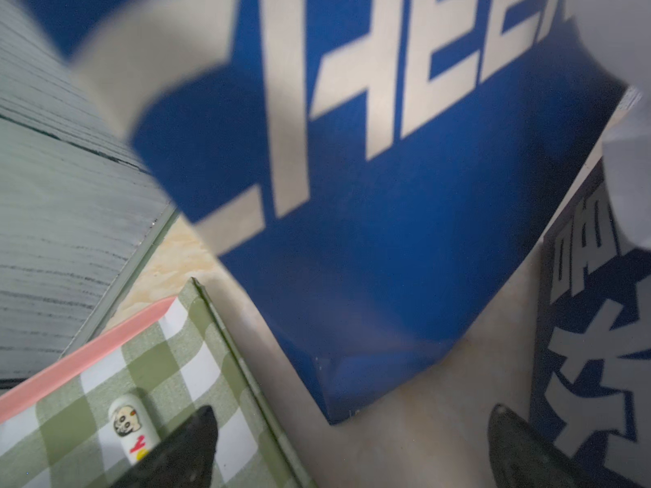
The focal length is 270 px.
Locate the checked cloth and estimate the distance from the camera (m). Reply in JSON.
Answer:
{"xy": [92, 401], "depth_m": 0.160}

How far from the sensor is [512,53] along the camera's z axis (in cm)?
6.2

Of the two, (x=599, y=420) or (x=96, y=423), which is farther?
(x=96, y=423)

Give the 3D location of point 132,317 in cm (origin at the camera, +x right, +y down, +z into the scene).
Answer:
(-12.7, 4.6, 19.0)

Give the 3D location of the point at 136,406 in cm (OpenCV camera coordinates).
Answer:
(-9.9, 8.0, 14.8)

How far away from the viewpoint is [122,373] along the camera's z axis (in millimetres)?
169

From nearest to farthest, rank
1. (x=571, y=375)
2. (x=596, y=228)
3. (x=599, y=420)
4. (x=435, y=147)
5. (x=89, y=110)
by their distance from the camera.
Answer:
(x=435, y=147) < (x=599, y=420) < (x=571, y=375) < (x=596, y=228) < (x=89, y=110)

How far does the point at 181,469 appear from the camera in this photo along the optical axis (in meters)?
0.076

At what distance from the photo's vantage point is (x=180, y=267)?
0.223 meters

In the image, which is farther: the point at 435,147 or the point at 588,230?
the point at 588,230

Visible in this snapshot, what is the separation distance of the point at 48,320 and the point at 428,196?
10.82 inches

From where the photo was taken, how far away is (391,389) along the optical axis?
138mm

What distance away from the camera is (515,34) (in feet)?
0.196

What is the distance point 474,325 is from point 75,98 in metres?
0.348

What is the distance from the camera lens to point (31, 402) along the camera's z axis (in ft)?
0.558

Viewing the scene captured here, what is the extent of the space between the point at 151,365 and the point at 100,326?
0.241 feet

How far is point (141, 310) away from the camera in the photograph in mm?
195

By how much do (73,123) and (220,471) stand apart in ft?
0.901
